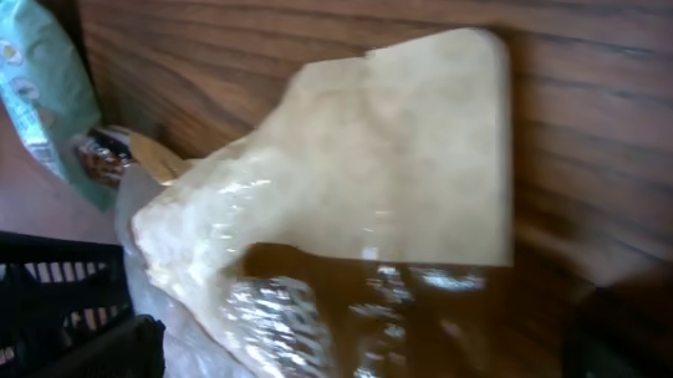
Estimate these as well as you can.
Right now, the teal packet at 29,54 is 0.218 m from the gripper tips.
